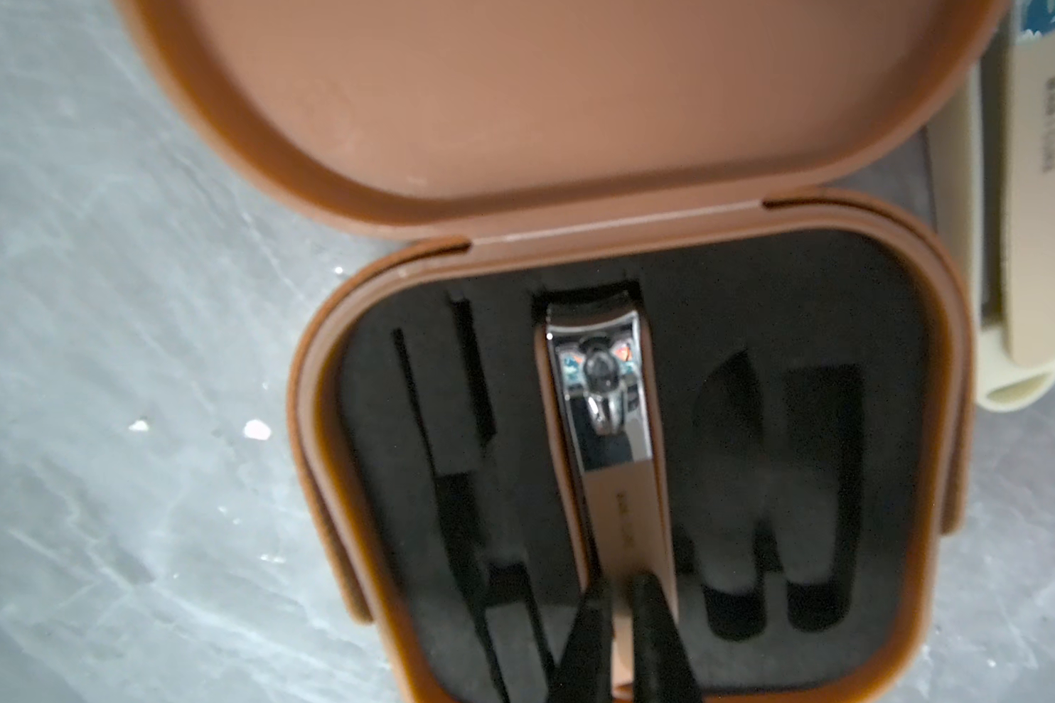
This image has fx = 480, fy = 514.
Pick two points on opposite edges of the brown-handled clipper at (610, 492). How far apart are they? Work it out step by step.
Real size ≈ 1.7 cm
Edge pixels: (572, 497), (665, 486)
Size in the image = √((665 - 572)² + (497 - 486)²) = 94 px
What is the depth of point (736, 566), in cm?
9.4
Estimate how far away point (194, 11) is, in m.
0.062
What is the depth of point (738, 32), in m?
0.066
